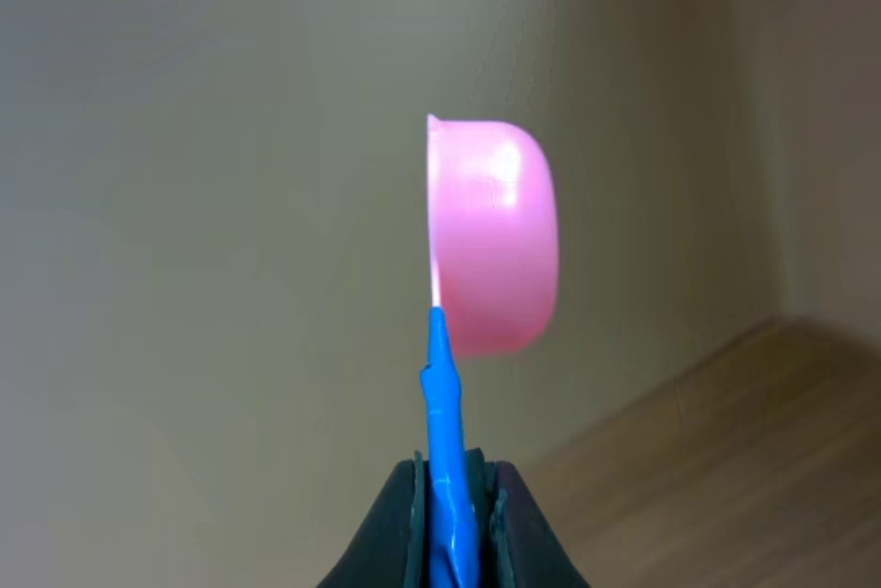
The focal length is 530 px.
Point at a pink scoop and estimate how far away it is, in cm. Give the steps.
Location: (491, 198)
Edge pixels: (429, 237), (556, 232)
Size in pixels = √((556 − 429)² + (237 − 232)²) = 127 px
Actual size ≈ 3.2 cm
Depth = focal length × actual size / size in pixels = 530 × 3.2 / 127 = 13.4 cm
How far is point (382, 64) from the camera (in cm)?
47.7
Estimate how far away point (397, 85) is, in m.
0.487
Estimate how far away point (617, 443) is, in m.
0.651
